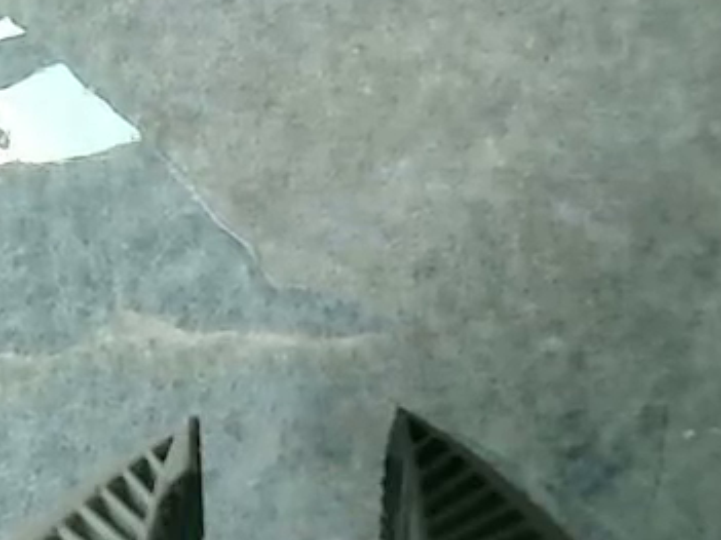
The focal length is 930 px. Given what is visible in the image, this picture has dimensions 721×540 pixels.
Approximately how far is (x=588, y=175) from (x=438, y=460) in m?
0.05

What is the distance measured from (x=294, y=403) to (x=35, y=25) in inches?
3.37

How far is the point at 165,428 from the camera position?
0.486ft

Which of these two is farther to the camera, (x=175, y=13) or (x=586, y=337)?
(x=175, y=13)

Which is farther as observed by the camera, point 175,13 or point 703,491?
point 175,13

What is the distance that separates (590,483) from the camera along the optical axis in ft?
0.44

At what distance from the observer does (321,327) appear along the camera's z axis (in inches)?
5.78

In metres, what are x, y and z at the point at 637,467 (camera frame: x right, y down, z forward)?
(0.039, 0.028, 0.134)

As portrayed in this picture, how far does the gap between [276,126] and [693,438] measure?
0.261 ft

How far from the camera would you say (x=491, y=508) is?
4.23 inches

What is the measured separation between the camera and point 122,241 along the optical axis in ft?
0.51

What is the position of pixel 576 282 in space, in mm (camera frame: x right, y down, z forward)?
(32, 2, 141)

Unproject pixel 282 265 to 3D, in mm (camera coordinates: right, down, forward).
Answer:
(-13, -1, 150)

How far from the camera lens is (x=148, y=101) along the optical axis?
160mm

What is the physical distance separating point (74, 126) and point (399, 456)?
8.6 cm

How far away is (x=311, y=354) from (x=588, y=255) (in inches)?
1.75

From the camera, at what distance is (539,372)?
139mm

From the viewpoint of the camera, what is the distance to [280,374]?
5.77 inches

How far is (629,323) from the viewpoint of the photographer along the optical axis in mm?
139

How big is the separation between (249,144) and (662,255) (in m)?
0.07
